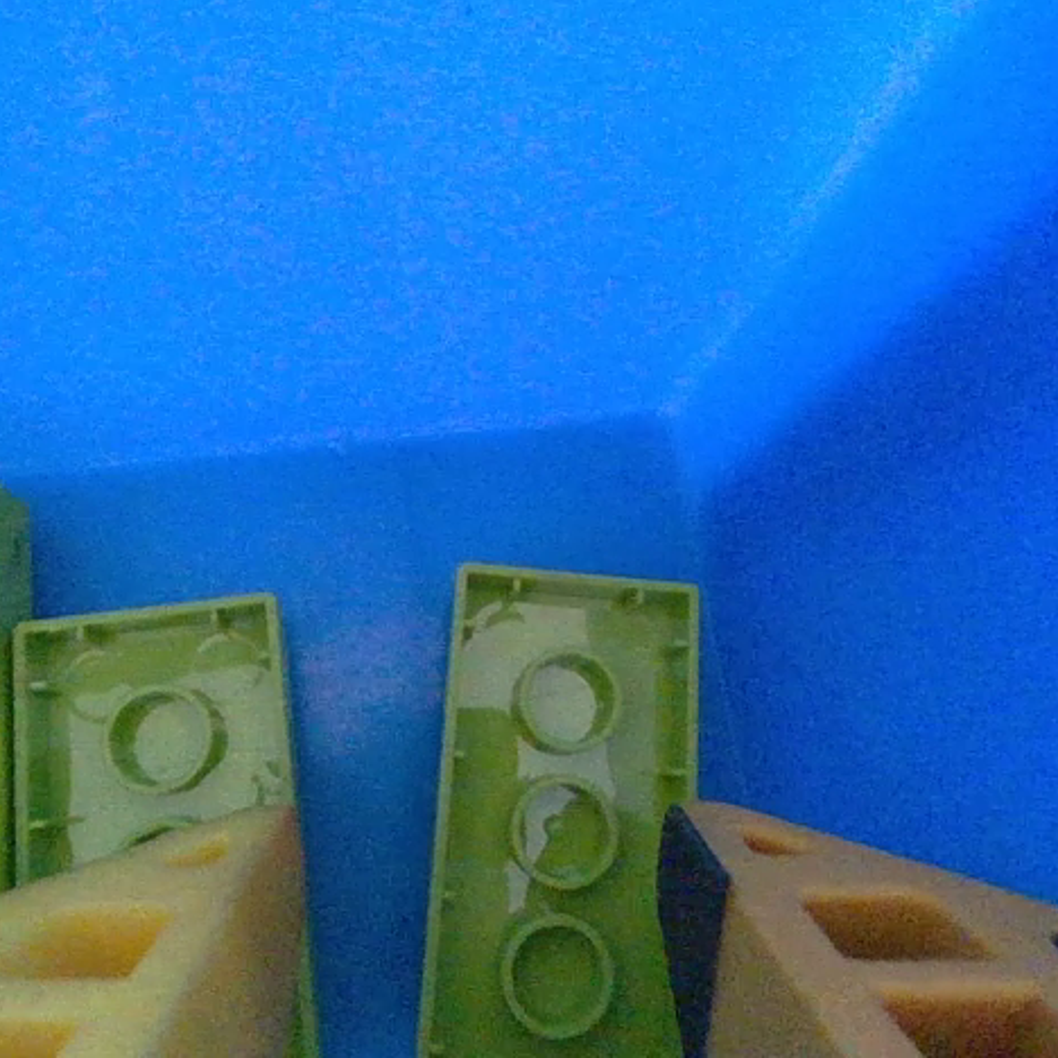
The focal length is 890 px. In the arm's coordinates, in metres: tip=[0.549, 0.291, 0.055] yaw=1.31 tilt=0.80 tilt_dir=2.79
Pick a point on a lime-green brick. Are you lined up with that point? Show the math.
Lime-green brick: at (561, 833)
Going straight down, the gripper lands at: (468, 849)
Offset right in the picture ≈ 0.013 m
Offset up in the picture ≈ 0.002 m
Picture right, in the arm's axes = (cos(yaw), sin(yaw)) = (cos(1.31), sin(1.31)) = (0.258, 0.966)
Picture up, in the arm's axes = (-sin(yaw), cos(yaw)) = (-0.966, 0.258)
Move = offset right × picture right + offset up × picture up = 0.013 × (0.258, 0.966) + 0.002 × (-0.966, 0.258) = (0.001, 0.013) m
Goal = tip + move = (0.549, 0.291) + (0.001, 0.013) = (0.550, 0.304) m
Distance to move = √(0.001² + 0.013²) = 0.013 m
Lined up (within 0.02 m)? 0.013 < 0.02, so yes
